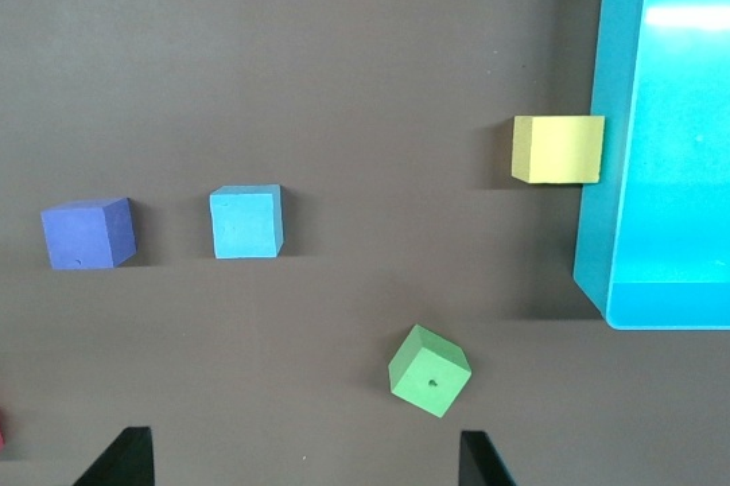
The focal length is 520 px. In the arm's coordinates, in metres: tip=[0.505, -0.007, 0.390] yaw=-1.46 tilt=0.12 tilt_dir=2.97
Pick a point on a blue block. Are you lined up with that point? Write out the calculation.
Blue block: pixel (89, 233)
Going straight down, the gripper lands at: (344, 221)
Gap right in the image ≈ -0.241 m
Gap up in the image ≈ 0.002 m
Image right, in the arm's axes = (cos(yaw), sin(yaw)) = (cos(-1.46), sin(-1.46)) = (0.111, -0.994)
Image up, in the arm's axes = (-sin(yaw), cos(yaw)) = (0.994, 0.111)
Move = gap right * image right + gap up * image up = -0.241 * (0.111, -0.994) + 0.002 * (0.994, 0.111) = (-0.025, 0.240) m
Target = tip + move = (0.505, -0.007) + (-0.025, 0.240) = (0.480, 0.233) m
Length of the move = sqrt((-0.025)^2 + 0.240^2) = 0.241 m
Lined up (within 0.02 m)? 0.241 >= 0.02, so no
